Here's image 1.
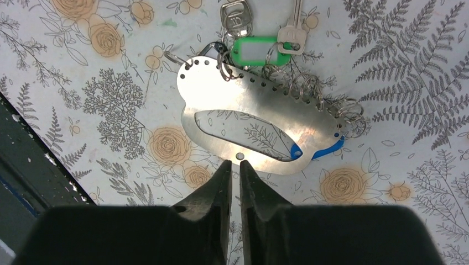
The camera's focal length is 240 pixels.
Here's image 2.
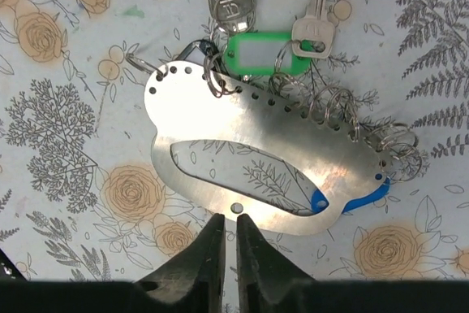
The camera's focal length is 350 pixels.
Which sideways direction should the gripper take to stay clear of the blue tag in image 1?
left

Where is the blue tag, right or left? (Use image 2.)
right

